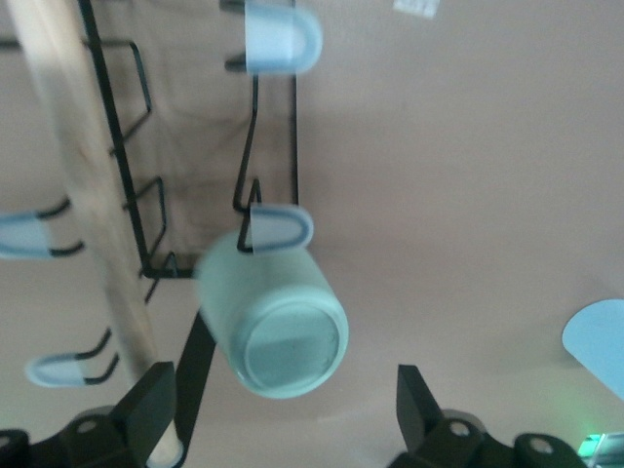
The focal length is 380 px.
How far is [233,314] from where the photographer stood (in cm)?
20.2

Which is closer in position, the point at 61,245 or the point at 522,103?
the point at 522,103

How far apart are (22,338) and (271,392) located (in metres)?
0.287

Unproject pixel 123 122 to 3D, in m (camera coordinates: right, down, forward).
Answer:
(-0.137, -0.081, 0.268)

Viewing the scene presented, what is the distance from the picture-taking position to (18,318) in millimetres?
339

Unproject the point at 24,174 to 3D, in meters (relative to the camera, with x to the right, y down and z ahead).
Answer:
(-0.218, -0.046, 0.281)

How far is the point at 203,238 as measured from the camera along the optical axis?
1.029ft

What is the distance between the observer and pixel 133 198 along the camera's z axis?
0.291 m

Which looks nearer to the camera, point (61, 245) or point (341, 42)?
point (341, 42)

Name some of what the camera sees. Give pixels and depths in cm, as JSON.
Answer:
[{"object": "rod", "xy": [89, 215], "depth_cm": 11.6}, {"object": "mint cup", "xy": [274, 327], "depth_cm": 20.0}, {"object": "peg", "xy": [278, 227], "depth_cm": 14.9}]

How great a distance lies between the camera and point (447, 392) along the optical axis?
41.3 cm

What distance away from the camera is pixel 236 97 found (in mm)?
265

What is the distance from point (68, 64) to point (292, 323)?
14.8 centimetres

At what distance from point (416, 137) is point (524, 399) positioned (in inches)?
13.28

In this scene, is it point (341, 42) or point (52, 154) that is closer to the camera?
point (341, 42)

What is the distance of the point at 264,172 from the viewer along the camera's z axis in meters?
0.291

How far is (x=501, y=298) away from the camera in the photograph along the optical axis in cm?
35.8

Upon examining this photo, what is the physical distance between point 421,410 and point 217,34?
247mm
